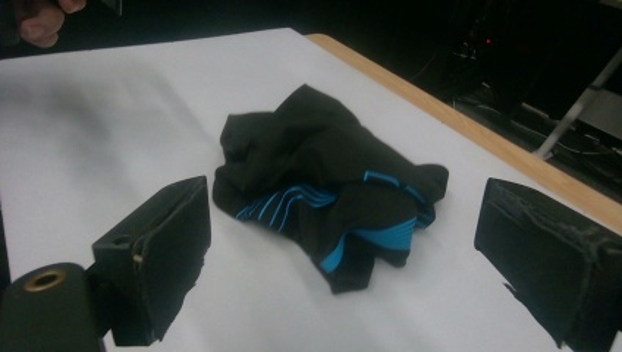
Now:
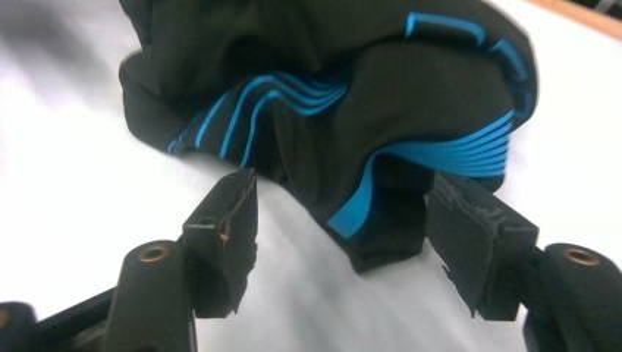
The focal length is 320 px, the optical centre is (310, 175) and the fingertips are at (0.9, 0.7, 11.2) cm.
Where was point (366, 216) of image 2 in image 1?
[338, 262]
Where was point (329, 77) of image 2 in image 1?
[328, 188]
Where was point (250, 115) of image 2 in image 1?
[286, 204]
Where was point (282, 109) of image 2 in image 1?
[303, 204]
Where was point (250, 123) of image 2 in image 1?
[285, 209]
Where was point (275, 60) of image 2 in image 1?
[302, 178]
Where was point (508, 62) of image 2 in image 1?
[413, 195]
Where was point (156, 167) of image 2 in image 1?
[227, 225]
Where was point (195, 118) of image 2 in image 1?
[258, 203]
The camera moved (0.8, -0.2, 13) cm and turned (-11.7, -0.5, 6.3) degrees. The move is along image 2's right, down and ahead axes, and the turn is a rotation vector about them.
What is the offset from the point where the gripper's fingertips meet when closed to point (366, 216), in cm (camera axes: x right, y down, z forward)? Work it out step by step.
In image 1: (338, 262)
Lens distortion: small
With the camera's turn undone = (338, 262) rotated by (11.7, 0.5, -6.3) degrees = (345, 191)
Parallax in y = 191 - 216 = -25 px
Pixels from centre = 191 - 175 = 16 px
Depth = (focal length * move down - pixels from centre * move ahead) / parallax = (320 * (-0.2) - 16 * 13) / (-25) = (-64 - 208) / (-25) = -272 / (-25) = 10.9 cm
Right of the camera = (x - centre x) * depth / focal length = (366 - 310) * 10.9 / 320 = 1.9 cm
Down from the camera = (y - centre y) * depth / focal length = (216 - 175) * 10.9 / 320 = 1.4 cm
From the fingertips = (right, down, depth) - fingertips = (1.9, 1.4, 10.9) - (0.9, 0.7, 11.2) = (1.0, 0.7, -0.3) cm
Is that point where the fingertips would close? yes
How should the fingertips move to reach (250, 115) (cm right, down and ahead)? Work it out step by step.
In image 1: (286, 204)
Lens distortion: small
With the camera's turn undone = (286, 204) rotated by (11.7, 0.5, -6.3) degrees = (289, 141)
Parallax in x = 289 - 250 = 39 px
Pixels from centre = 289 - 310 = -21 px
Depth = (focal length * move right - pixels from centre * move ahead) / parallax = (320 * 0.8 - (-21) * 13) / 39 = (256 - (-273)) / 39 = 529 / 39 = 13.6 cm
Right of the camera = (x - centre x) * depth / focal length = (250 - 310) * 13.6 / 320 = -2.5 cm
Down from the camera = (y - centre y) * depth / focal length = (115 - 175) * 13.6 / 320 = -2.5 cm
From the fingertips = (right, down, depth) - fingertips = (-2.5, -2.5, 13.6) - (0.9, 0.7, 11.2) = (-3.4, -3.2, 2.4) cm
Is that point where the fingertips would close? no
